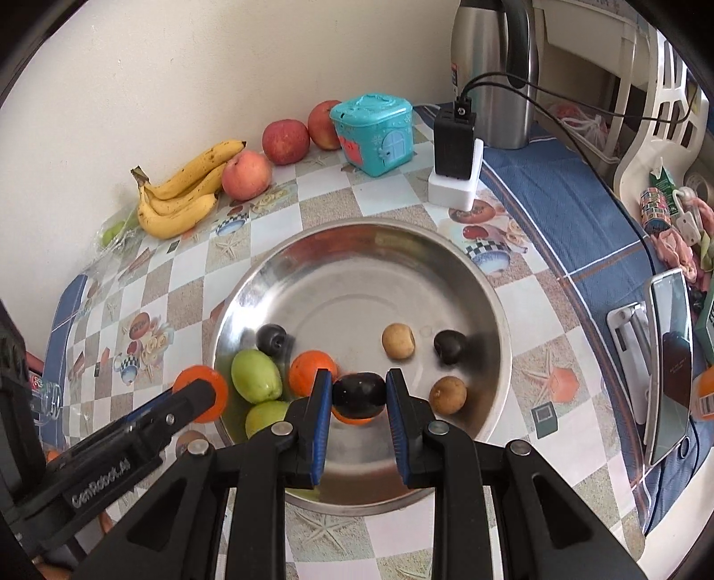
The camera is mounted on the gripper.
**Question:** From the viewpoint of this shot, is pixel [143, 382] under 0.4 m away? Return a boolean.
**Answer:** True

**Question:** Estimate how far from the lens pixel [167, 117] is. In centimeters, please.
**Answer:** 30.0 cm

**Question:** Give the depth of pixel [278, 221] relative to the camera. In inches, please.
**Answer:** 12.1 in

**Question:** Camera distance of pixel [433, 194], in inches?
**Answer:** 10.4 in

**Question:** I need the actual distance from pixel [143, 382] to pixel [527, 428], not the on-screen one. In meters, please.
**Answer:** 0.399 m

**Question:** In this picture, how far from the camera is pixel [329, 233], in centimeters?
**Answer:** 24.2 cm

